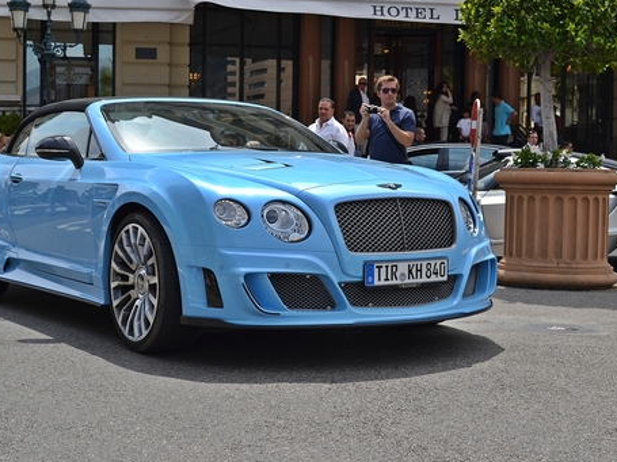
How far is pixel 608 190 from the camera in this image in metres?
9.50

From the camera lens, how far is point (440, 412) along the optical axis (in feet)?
16.1

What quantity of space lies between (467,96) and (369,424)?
20283mm

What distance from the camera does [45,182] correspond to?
7.24 meters

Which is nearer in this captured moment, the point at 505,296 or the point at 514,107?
the point at 505,296

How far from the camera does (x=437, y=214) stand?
6187mm

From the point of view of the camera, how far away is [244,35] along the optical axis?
959 inches

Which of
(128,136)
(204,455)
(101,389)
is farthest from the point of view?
(128,136)

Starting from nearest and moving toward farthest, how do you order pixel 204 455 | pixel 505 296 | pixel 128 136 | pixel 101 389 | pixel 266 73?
pixel 204 455
pixel 101 389
pixel 128 136
pixel 505 296
pixel 266 73

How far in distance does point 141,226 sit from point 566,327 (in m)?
2.85

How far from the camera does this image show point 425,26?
24963 millimetres

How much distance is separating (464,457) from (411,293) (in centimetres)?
184

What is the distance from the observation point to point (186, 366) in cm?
587

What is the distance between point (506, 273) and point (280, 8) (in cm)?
1139

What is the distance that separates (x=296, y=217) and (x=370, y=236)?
41cm

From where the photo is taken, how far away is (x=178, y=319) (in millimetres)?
5938

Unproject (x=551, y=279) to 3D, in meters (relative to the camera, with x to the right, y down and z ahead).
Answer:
(1.97, 0.40, 9.43)

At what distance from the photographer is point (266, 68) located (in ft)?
79.8

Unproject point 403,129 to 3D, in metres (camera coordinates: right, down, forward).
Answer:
(0.80, -0.86, 9.75)

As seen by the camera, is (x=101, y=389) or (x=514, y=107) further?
(x=514, y=107)

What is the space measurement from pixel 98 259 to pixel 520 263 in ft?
14.0

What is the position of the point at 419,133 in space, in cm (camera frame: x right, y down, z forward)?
(160, -141, 1662)

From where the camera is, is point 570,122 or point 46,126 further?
point 570,122
